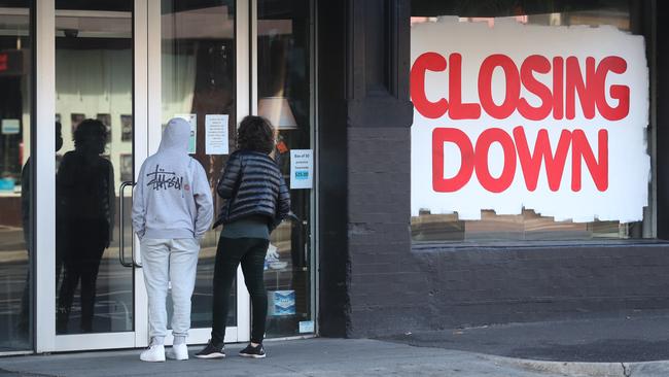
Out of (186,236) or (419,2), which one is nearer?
(186,236)

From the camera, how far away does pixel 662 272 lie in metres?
20.6

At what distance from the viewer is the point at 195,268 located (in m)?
15.8

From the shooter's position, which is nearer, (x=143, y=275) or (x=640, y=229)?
(x=143, y=275)

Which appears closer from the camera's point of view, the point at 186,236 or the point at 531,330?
the point at 186,236

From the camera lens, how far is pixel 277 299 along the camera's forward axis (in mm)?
18531

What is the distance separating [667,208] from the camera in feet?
69.0

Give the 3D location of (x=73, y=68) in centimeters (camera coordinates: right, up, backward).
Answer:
(-205, 94, -1720)

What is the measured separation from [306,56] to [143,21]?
71.3 inches

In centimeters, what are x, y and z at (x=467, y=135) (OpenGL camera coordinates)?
(121, 48, -1995)

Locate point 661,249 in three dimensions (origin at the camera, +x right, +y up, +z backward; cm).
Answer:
(306, -57, -2052)

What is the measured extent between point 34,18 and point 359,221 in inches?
129

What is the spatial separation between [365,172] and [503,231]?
2393 mm

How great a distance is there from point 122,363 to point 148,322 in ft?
5.52

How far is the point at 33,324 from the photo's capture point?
1683cm

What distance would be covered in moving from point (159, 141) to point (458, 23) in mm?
3754

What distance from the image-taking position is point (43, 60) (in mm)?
16812

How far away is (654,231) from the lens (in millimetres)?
21281

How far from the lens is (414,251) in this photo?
1877cm

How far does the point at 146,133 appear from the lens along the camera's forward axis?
17406mm

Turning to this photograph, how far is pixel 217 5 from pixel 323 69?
110 cm
